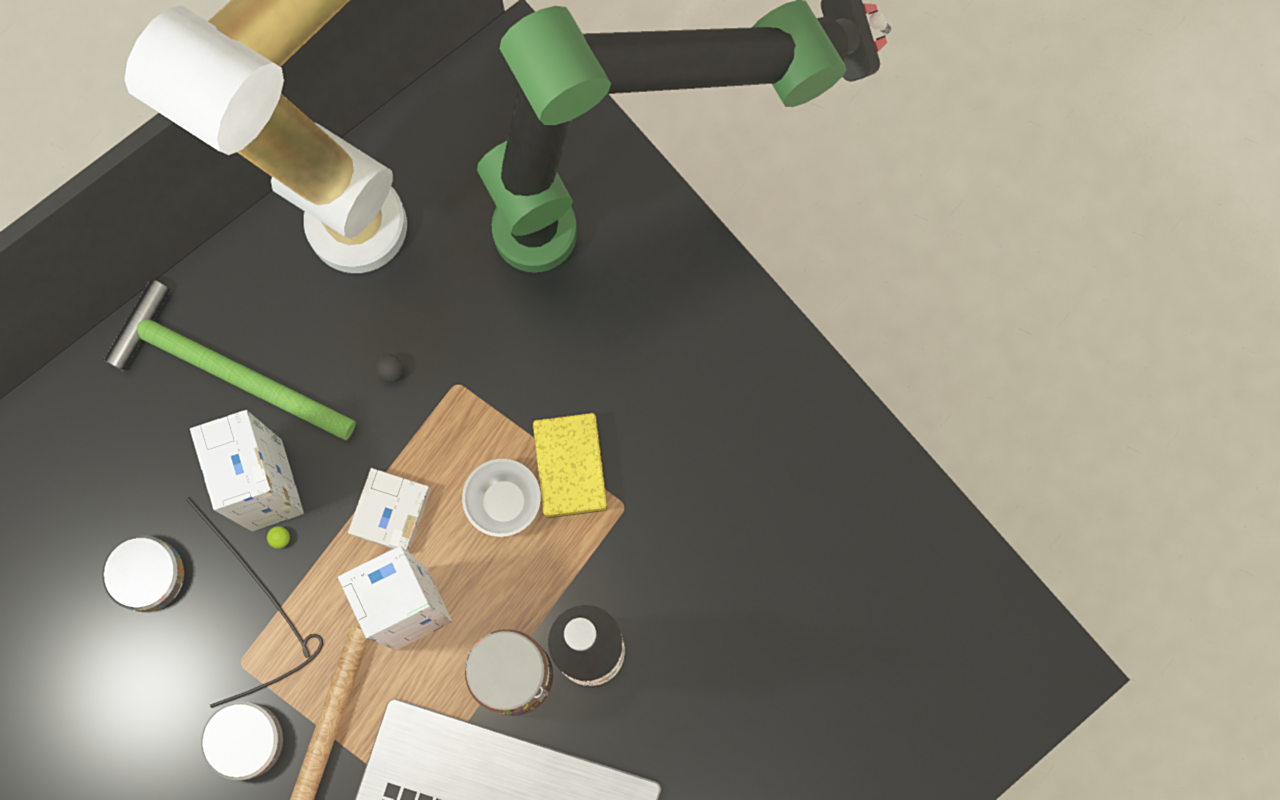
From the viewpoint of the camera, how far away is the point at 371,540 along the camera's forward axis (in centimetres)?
186.4

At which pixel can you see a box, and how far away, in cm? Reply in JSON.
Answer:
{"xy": [246, 471], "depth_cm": 173.5}

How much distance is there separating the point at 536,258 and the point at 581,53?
43.5cm

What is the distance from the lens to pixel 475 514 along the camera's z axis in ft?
6.17

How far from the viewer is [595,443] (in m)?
1.88

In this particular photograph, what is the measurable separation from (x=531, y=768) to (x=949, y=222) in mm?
1394

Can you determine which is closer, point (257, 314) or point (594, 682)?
point (594, 682)

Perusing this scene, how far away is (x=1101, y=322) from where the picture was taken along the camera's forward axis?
2784 mm

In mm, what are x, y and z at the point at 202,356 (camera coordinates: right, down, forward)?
(-510, -51, 1912)

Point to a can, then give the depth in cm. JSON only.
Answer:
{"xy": [241, 740], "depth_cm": 180.9}

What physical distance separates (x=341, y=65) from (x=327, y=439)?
18.37 inches

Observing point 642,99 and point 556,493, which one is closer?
point 556,493

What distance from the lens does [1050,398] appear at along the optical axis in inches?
108.54

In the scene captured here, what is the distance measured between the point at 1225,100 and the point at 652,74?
1.64 m

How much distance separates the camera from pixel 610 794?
1.81 meters

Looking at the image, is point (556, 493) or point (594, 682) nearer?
point (594, 682)

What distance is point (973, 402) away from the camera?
2756 millimetres

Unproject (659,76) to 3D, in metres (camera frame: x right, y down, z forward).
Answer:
(0.019, -0.315, 1.597)

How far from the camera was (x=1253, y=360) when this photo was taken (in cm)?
276.8
